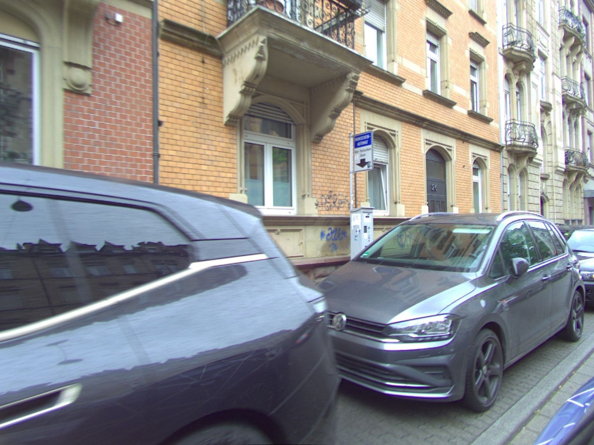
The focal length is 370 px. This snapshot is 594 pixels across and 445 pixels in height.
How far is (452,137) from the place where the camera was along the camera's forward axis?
1133cm

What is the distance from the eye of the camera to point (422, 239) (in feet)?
16.8

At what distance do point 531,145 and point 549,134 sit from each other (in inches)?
205

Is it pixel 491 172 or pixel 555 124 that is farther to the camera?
pixel 555 124

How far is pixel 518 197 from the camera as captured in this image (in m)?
15.0

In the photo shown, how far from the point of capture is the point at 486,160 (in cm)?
1304

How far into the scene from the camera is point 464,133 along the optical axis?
11591 mm

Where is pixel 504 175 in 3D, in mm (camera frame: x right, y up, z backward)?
(7717, 1667, -13977)

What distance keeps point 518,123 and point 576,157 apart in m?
9.20

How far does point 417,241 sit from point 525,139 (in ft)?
39.2

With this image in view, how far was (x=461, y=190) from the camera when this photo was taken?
38.2 ft

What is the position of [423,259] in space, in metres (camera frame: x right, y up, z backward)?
(1.75, -0.49, -5.18)

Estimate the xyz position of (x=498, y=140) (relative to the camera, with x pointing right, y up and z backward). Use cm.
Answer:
(738, 289, -1376)

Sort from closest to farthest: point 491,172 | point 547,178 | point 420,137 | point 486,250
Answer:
point 486,250
point 420,137
point 491,172
point 547,178

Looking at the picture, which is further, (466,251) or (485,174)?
(485,174)

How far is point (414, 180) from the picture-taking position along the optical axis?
32.2ft

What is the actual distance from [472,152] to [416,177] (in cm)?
366

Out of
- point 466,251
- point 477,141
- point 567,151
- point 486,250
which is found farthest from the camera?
point 567,151

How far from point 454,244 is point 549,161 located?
16309mm

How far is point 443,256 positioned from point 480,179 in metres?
9.58

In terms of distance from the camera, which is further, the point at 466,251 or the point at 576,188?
the point at 576,188

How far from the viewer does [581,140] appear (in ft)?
73.1

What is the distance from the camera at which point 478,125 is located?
12.7 m
